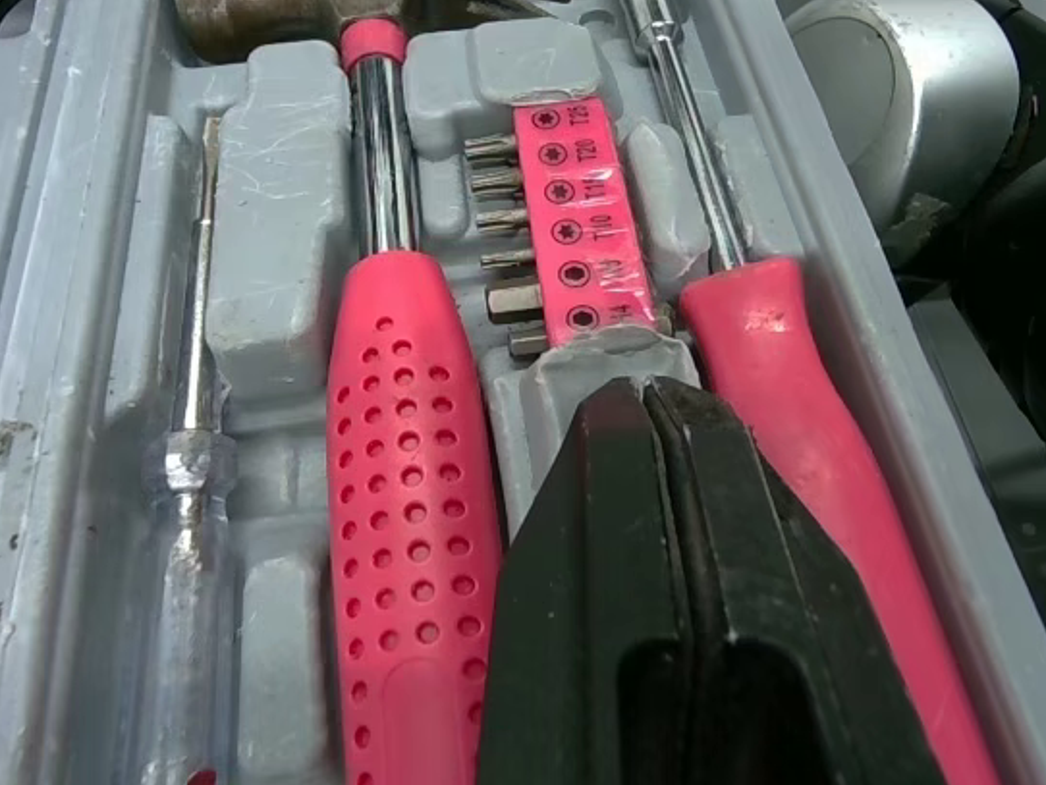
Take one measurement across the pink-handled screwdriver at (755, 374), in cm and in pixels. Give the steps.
True span ≈ 1.5 cm
Edges: (718, 390), (816, 350)
Apparent span = √((816 - 718)² + (390 - 350)²) = 106 px
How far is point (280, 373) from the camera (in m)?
0.109
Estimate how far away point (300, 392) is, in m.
0.111
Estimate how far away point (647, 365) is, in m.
0.104
